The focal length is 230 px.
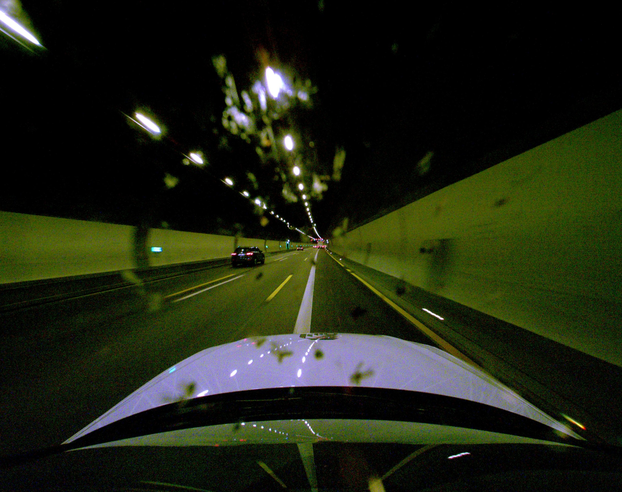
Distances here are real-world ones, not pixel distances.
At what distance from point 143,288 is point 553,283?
11456 mm

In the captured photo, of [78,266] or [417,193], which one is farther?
[78,266]

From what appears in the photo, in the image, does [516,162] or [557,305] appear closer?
[557,305]

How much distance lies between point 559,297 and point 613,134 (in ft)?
7.16

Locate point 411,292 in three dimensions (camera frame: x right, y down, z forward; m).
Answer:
(2.85, 1.41, 6.90)

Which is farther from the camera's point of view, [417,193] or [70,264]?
[70,264]

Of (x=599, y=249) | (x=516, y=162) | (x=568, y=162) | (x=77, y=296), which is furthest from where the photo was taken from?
(x=77, y=296)

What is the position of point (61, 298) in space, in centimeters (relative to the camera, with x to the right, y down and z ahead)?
(-749, 158, 687)

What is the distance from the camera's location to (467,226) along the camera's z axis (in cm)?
573

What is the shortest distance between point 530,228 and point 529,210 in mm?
302

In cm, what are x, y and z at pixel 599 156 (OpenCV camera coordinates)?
(365, -111, 299)

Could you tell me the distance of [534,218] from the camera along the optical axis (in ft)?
13.0

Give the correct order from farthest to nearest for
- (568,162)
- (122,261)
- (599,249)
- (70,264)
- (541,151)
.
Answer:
(122,261) → (70,264) → (541,151) → (568,162) → (599,249)

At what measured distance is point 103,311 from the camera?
18.7 feet

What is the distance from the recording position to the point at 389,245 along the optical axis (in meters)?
12.0

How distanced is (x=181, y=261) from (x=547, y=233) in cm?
2451

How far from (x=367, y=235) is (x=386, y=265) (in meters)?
5.71

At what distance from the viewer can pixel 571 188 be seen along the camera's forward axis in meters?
3.36

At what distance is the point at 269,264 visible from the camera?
64.6 ft

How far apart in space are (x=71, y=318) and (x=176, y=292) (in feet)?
9.59

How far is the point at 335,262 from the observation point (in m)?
20.8

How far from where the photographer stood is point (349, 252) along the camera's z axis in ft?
88.1

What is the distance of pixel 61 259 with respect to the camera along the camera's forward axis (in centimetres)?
1186
